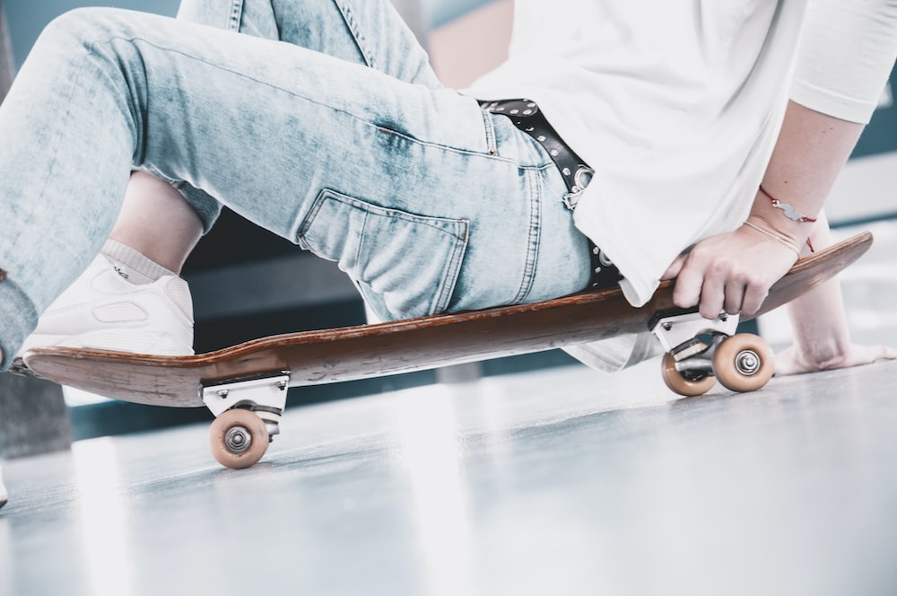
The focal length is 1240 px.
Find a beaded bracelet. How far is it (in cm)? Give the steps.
Pixel: (787, 208)
Endpoints: (760, 189), (812, 222)
Size in pixels = √((812 − 760)² + (222 − 189)²) = 62 px
Physical size ≈ 6.0 cm
Distance = focal length × physical size / size in pixels = 1240 × 6.0 / 62 = 120.0 cm
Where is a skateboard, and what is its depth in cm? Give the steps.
Pixel: (431, 346)
Endpoints: (36, 371), (865, 251)
Size in pixels = √((865 − 36)² + (371 − 251)²) = 838 px
Physical size ≈ 83.6 cm
Distance = focal length × physical size / size in pixels = 1240 × 83.6 / 838 = 123.7 cm
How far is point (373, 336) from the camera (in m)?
1.216
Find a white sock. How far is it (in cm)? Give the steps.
Pixel: (133, 264)
Endpoints: (102, 248), (176, 276)
Size in pixels = √((176 − 102)² + (276 − 248)²) = 79 px
Physical size ≈ 7.7 cm
Distance = focal length × physical size / size in pixels = 1240 × 7.7 / 79 = 120.9 cm
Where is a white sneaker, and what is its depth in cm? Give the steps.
Pixel: (119, 315)
Endpoints: (40, 317), (191, 313)
Size in pixels = √((191 − 40)² + (317 − 313)²) = 151 px
Physical size ≈ 14.4 cm
Distance = focal length × physical size / size in pixels = 1240 × 14.4 / 151 = 118.3 cm
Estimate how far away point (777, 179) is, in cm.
122.5
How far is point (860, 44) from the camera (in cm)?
115.8
